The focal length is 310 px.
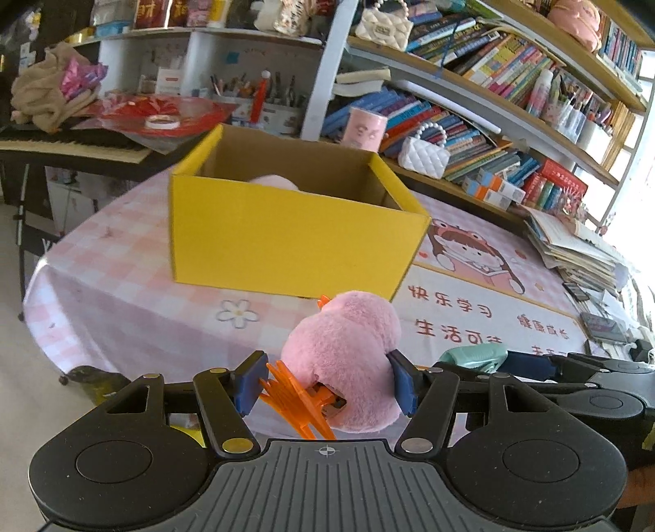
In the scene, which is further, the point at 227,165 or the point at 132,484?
the point at 227,165

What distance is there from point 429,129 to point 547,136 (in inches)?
14.95

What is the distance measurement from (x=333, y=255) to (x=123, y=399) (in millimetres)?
237

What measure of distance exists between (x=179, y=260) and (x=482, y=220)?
74.0cm

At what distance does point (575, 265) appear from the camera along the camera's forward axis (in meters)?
0.594

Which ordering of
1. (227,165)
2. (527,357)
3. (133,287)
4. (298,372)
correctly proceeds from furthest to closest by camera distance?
(227,165) > (133,287) > (527,357) > (298,372)

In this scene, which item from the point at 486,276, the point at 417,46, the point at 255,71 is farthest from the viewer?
the point at 255,71

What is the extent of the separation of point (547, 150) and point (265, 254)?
42.86 inches

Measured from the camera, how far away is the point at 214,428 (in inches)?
2.54

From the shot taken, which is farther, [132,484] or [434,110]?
[434,110]

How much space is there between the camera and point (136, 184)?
498mm

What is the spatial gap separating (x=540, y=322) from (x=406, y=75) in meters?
0.703

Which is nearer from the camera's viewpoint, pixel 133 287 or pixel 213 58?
pixel 133 287

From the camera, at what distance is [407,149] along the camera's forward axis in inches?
27.50

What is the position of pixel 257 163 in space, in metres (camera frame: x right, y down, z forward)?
(-0.105, -0.176, 0.421)

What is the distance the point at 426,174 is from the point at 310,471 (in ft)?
2.627

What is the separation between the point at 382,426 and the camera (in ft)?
0.401

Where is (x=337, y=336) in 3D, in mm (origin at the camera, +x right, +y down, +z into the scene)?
(4, 22, 126)

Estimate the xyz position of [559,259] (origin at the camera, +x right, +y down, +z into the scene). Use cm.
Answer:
(58.0, -5.8, 60.9)

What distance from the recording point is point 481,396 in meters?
0.084

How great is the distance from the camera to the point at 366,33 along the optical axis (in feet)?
1.746

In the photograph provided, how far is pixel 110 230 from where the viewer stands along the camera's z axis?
1.047 feet

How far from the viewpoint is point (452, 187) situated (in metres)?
0.756
